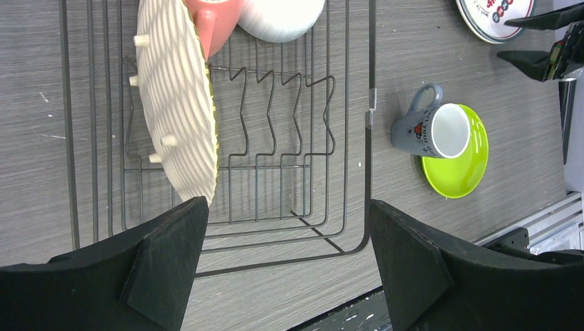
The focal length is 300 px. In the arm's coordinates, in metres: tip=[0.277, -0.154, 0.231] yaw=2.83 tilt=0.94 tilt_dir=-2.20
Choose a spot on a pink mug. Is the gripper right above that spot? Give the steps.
Pink mug: at (220, 21)
Spot straight below the gripper: (216, 181)
Offset right in the picture ≈ -0.016 m
Offset up in the picture ≈ 0.134 m
Picture right, in the arm's axes = (cos(yaw), sin(yaw)) = (cos(2.83), sin(2.83)) = (-0.952, 0.307)
Picture up, in the arm's axes = (-sin(yaw), cos(yaw)) = (-0.307, -0.952)
Move = offset right × picture right + offset up × picture up = -0.016 × (-0.952, 0.307) + 0.134 × (-0.307, -0.952) = (-0.026, -0.132) m
Goal = tip + move = (0.277, -0.154) + (-0.026, -0.132) = (0.251, -0.286) m
Length of the move = √((-0.026)² + (-0.132)²) = 0.135 m
Lined up (within 0.02 m)? 0.135 ≥ 0.02, so no
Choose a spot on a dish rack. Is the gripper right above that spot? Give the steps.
Dish rack: at (280, 100)
Spot straight below the gripper: (216, 181)
Offset right in the picture ≈ 0.079 m
Offset up in the picture ≈ 0.101 m
Picture right, in the arm's axes = (cos(yaw), sin(yaw)) = (cos(2.83), sin(2.83)) = (-0.952, 0.307)
Picture up, in the arm's axes = (-sin(yaw), cos(yaw)) = (-0.307, -0.952)
Move = offset right × picture right + offset up × picture up = 0.079 × (-0.952, 0.307) + 0.101 × (-0.307, -0.952) = (-0.106, -0.072) m
Goal = tip + move = (0.277, -0.154) + (-0.106, -0.072) = (0.171, -0.226) m
Length of the move = √((-0.106)² + (-0.072)²) = 0.128 m
Lined up (within 0.02 m)? 0.128 ≥ 0.02, so no
